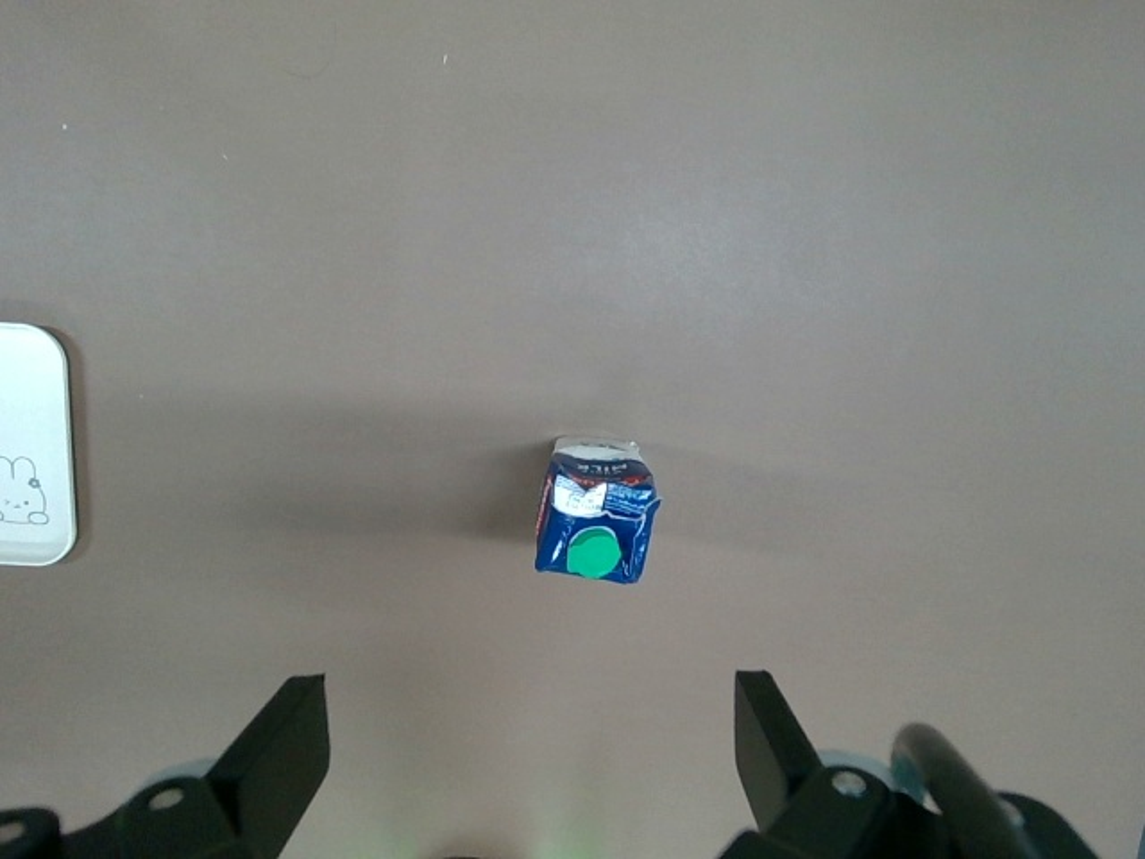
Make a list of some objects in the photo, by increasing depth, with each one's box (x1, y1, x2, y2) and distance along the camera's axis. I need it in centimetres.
blue small box: [535, 437, 660, 583]; 42.9 cm
white plastic tray: [0, 322, 77, 566]; 62.9 cm

